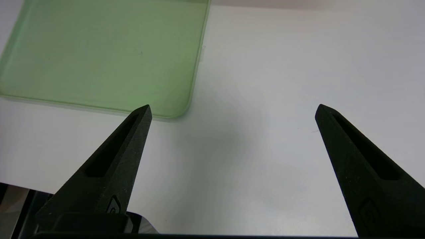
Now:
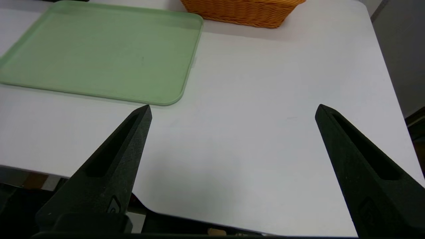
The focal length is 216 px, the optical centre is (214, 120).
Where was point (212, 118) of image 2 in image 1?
[225, 133]
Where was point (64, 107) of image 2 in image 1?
[67, 122]
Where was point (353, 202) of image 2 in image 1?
on the gripper
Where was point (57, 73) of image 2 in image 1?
[52, 79]
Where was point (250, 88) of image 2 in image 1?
[271, 88]
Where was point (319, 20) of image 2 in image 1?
out of view
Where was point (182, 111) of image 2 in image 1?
[191, 124]
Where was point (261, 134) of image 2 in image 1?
[282, 153]
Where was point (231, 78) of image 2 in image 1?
[248, 75]
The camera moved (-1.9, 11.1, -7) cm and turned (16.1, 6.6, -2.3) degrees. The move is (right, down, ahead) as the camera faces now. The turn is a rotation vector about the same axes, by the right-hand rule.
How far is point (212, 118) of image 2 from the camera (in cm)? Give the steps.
In image 1: (225, 133)
Lens distortion: small
With the camera's turn undone = (225, 133) rotated by (-16.1, -6.6, 2.3) degrees = (198, 197)
Shift in y = 197 - 118 = 79 px
Pixels from centre = 197 - 120 = 77 px
Depth = (focal length × move down - pixels from centre × move ahead) / shift = (216 × 11.1 - 77 × (-7)) / 79 = (2397.6 - (-539)) / 79 = 2936.6 / 79 = 37.2 cm
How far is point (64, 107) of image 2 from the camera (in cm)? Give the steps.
In image 1: (67, 122)
Lens distortion: small
With the camera's turn undone = (67, 122) rotated by (-16.1, -6.6, 2.3) degrees = (19, 180)
Shift in y = 180 - 107 = 73 px
Pixels from centre = 180 - 120 = 60 px
Depth = (focal length × move down - pixels from centre × move ahead) / shift = (216 × 11.1 - 60 × (-7)) / 73 = (2397.6 - (-420)) / 73 = 2817.6 / 73 = 38.6 cm
